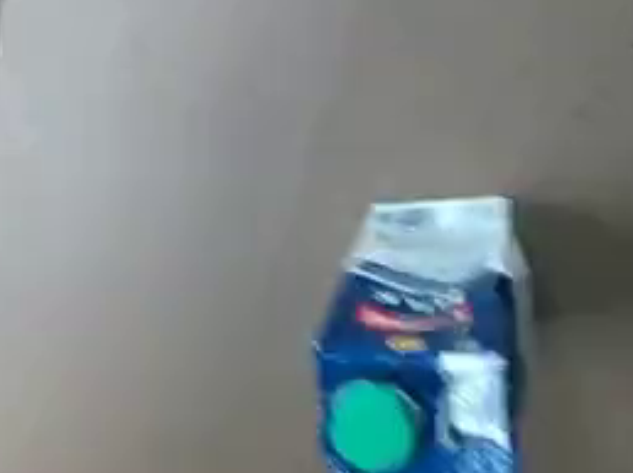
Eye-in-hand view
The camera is 504 millimetres above the table.
